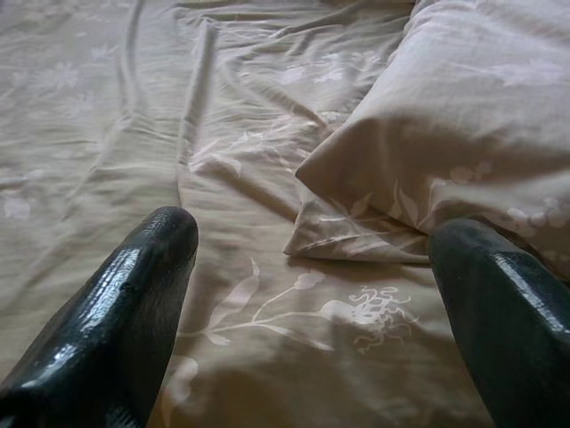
What depth would a depth sensor at the camera report for the surface at (x=57, y=28)?
=> About 73.3 centimeters
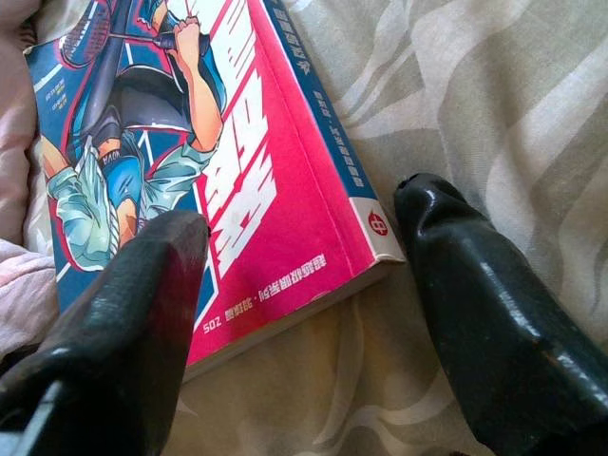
What depth would a depth sensor at the camera report for the surface at (x=355, y=421)?
=> About 9.7 centimeters
